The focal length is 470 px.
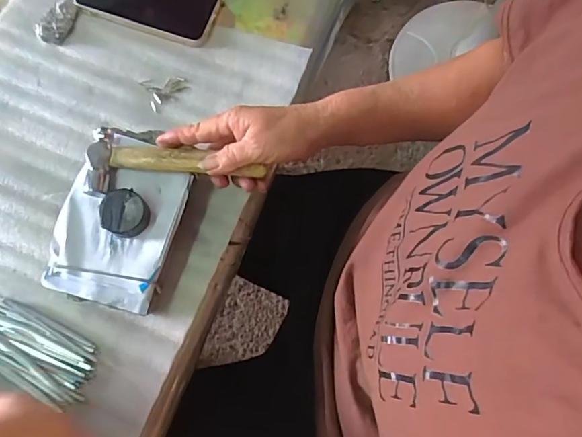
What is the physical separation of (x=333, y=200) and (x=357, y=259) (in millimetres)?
176

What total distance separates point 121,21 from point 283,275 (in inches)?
13.76

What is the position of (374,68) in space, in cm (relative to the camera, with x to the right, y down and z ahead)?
(20.9, -37.3, 117.6)

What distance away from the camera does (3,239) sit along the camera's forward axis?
449 mm

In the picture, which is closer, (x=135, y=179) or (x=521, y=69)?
(x=521, y=69)

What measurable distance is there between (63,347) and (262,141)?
25.7 cm

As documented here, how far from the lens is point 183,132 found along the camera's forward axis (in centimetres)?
41.3

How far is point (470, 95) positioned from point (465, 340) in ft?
0.782

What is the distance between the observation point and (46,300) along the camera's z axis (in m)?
0.436

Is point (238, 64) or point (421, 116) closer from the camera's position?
point (421, 116)

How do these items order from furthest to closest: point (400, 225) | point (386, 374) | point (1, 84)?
point (1, 84) > point (400, 225) > point (386, 374)

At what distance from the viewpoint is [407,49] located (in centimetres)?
115.7

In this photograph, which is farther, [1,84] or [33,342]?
[1,84]

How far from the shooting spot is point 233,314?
1.015 meters

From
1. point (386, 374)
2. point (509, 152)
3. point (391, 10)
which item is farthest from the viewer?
point (391, 10)

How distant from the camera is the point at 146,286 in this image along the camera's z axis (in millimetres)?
407

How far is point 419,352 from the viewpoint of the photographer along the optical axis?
0.891ft

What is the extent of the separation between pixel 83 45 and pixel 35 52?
0.161ft

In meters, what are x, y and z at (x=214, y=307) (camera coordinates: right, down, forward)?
(-0.074, 0.086, 0.453)

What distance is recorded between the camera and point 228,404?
1.889 ft

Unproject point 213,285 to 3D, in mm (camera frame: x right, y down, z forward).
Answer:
(-74, 64, 451)

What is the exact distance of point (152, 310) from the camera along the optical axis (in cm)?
44.1

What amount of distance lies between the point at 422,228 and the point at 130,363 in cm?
28.7
